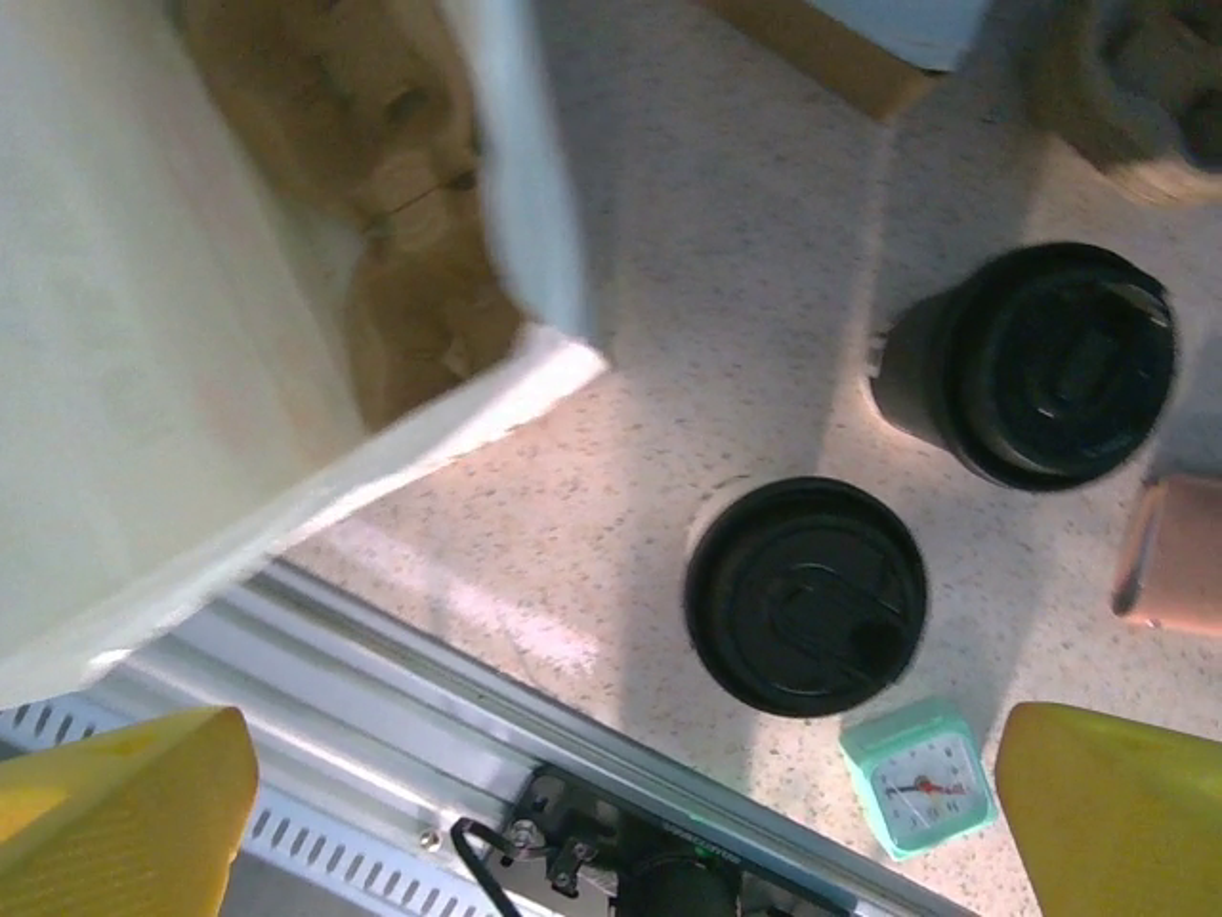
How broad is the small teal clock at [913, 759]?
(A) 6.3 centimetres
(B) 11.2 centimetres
A

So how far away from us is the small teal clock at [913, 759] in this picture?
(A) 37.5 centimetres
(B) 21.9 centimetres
A

